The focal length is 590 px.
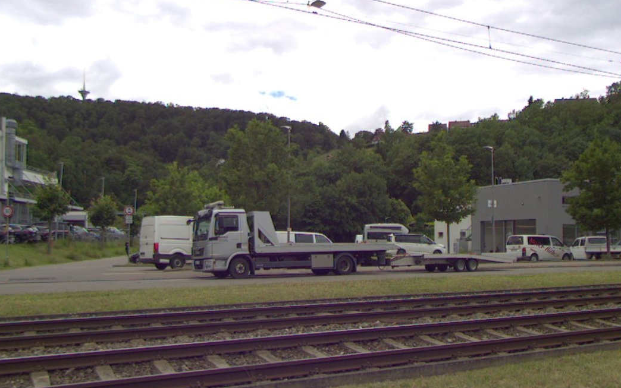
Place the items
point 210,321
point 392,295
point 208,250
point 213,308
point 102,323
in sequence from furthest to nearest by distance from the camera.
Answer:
point 208,250 → point 392,295 → point 213,308 → point 102,323 → point 210,321

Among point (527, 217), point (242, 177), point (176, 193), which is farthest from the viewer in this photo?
point (527, 217)

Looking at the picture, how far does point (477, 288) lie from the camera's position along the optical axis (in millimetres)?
14548

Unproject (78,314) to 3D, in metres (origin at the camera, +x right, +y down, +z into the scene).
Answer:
(-4.05, 2.02, 10.00)

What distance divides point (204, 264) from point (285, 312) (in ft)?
35.7

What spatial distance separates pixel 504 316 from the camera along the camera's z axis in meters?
9.72

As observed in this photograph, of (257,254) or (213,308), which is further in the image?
(257,254)

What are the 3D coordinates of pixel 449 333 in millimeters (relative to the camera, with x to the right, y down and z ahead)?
(2079, 2016, 8798)

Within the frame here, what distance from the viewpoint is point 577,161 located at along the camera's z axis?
40.0m

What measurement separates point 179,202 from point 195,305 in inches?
1006

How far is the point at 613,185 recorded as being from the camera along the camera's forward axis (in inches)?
1565

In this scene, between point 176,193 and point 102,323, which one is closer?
point 102,323

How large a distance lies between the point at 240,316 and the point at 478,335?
426 cm

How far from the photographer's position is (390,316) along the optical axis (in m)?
9.81

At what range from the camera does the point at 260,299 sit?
11.7 meters

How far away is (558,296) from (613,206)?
29.3m

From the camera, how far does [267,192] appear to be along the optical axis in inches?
1208

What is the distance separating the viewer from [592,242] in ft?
145

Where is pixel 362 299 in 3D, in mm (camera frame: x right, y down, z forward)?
(1066, 2097, 12055)

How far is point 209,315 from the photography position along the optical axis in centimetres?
1044

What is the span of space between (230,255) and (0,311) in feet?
39.4

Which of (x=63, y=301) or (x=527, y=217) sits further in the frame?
(x=527, y=217)

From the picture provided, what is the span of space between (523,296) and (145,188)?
86.1 feet
